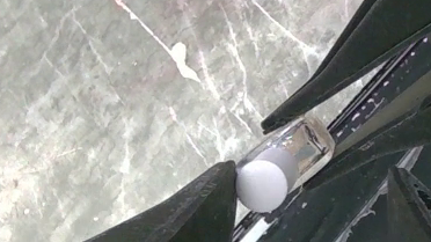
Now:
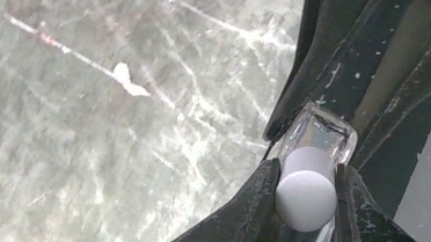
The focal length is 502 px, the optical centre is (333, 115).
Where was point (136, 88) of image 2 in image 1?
[188, 71]
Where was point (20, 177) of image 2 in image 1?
[57, 127]
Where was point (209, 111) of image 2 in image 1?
[250, 111]
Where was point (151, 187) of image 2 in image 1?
[176, 169]
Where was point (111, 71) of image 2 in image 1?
[170, 48]
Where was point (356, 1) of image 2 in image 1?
moved
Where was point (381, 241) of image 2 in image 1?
on the gripper
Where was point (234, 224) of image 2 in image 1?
on the gripper
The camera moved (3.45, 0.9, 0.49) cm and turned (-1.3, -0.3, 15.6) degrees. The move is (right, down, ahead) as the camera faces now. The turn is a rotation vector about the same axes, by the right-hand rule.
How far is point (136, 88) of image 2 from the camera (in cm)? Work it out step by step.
Same point in image 1: (188, 71)
Lens distortion: small
With the camera's turn undone = (188, 71) rotated by (1.3, 0.3, -15.6) degrees = (183, 100)
Parallax in x = 183 - 136 = 47 px
Pixels from centre = 183 - 333 = -150 px
Depth = (focal length * move right - pixels from centre * move ahead) / parallax = (502 * 3.45 - (-150) * 0.49) / 47 = (1731.9 - (-73.5)) / 47 = 1805.4 / 47 = 38.4 cm
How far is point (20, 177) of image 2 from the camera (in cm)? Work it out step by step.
Same point in image 1: (57, 127)
Lens distortion: small
With the camera's turn undone = (57, 127) rotated by (1.3, 0.3, -15.6) degrees = (73, 189)
Parallax in x = 73 - 20 = 53 px
Pixels from centre = 73 - 333 = -260 px
Depth = (focal length * move right - pixels from centre * move ahead) / parallax = (502 * 3.45 - (-260) * 0.49) / 53 = (1731.9 - (-127.4)) / 53 = 1859.3 / 53 = 35.1 cm
